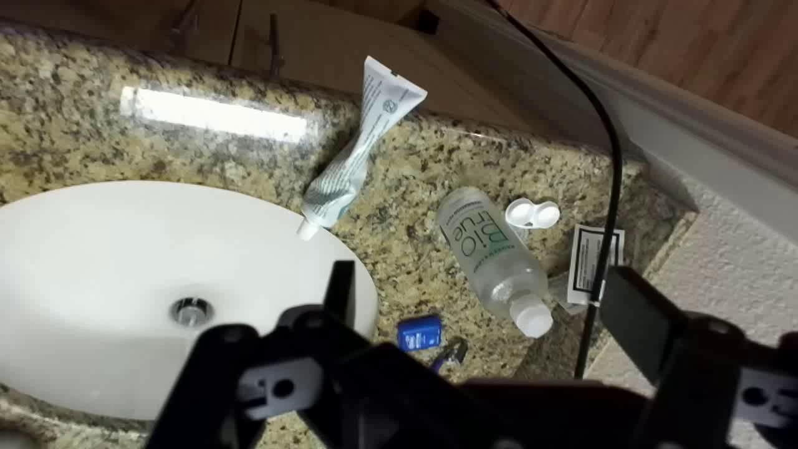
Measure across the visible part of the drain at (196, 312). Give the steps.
Real span ≈ 4.0 cm
Edge pixels: (171, 312), (212, 312)
Apparent span = 212 − 171 = 41 px
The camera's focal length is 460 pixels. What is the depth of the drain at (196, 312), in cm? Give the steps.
Distance = focal length × real span ÷ apparent span = 460 × 4.0 ÷ 41 = 44.9 cm
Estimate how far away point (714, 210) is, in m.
0.38
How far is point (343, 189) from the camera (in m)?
0.36
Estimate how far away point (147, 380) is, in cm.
52.5
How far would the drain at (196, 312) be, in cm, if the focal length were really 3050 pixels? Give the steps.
Distance = focal length × real span ÷ apparent span = 3050 × 4.0 ÷ 41 = 297.6 cm
